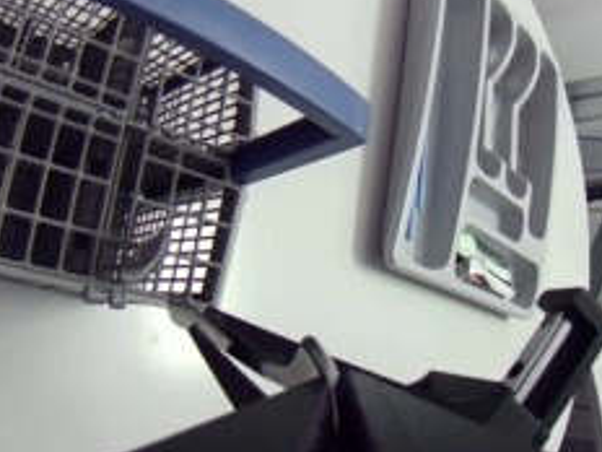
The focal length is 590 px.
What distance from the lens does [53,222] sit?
21.9 cm

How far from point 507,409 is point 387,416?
0.087 meters

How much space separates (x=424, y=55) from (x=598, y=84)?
1.730ft

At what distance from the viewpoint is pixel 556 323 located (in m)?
0.170

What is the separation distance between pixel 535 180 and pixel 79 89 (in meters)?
0.625

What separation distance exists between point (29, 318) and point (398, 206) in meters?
0.321

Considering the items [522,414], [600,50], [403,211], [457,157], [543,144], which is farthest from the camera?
[600,50]

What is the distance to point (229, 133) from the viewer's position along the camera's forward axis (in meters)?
0.281

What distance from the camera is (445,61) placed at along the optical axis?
24.66 inches

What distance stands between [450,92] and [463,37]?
0.071 meters

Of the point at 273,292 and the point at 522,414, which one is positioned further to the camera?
the point at 273,292

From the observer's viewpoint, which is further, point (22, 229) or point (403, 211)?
point (403, 211)

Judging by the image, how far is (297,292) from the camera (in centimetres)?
46.3

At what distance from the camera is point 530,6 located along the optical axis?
842 millimetres

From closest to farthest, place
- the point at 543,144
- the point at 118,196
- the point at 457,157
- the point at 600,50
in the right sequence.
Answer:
the point at 118,196
the point at 457,157
the point at 543,144
the point at 600,50

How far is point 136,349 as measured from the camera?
365 mm

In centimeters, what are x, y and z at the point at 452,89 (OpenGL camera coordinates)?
(16.3, 14.8, -60.9)

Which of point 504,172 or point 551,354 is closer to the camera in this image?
point 551,354

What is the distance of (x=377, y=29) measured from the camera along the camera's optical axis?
0.565m

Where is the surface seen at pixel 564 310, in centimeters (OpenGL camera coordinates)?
(8.2, -2.6, -16.9)

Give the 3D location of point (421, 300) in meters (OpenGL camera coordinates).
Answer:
(0.119, -0.073, -0.571)

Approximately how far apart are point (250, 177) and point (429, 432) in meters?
0.215

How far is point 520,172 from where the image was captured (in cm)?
72.8
